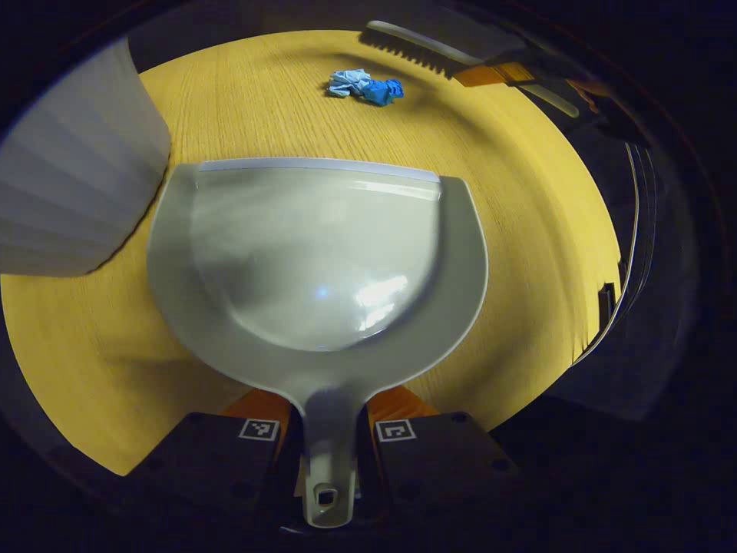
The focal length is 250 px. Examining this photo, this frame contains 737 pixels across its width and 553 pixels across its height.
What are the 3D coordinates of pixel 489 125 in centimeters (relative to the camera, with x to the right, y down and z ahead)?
(18.0, -23.3, 24.9)

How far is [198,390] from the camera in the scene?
0.438 ft

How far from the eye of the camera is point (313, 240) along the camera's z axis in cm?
15.8

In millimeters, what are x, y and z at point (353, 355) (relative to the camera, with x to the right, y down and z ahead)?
(-8, 54, 140)

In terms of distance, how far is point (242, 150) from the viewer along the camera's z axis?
6.52 inches

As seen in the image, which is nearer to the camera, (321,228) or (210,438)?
(210,438)

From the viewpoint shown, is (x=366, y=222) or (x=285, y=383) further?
(x=366, y=222)

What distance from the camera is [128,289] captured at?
127 mm

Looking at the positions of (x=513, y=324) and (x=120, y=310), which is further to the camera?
(x=513, y=324)

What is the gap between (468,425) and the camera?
0.071 meters

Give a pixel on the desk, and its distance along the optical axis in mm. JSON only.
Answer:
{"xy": [527, 230], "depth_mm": 232}

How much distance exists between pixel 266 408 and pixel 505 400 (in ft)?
0.813

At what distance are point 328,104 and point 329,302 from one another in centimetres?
22.2

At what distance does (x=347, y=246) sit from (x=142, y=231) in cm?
17.3

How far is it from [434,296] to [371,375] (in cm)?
7.5

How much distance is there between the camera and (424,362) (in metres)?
0.127

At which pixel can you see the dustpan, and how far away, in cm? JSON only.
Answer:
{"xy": [313, 262], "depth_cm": 15.7}

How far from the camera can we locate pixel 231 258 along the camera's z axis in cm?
14.2

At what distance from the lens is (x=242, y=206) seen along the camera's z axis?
0.481 feet

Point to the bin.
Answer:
[67,207]
